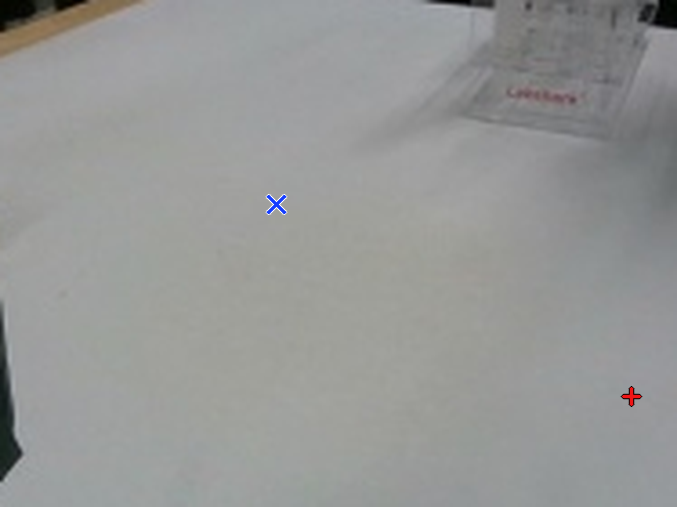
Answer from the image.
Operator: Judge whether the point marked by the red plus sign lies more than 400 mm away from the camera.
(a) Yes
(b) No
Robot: b
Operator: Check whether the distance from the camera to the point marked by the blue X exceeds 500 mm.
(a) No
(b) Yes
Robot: a
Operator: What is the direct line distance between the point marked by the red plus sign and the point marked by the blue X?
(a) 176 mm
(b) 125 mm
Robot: a
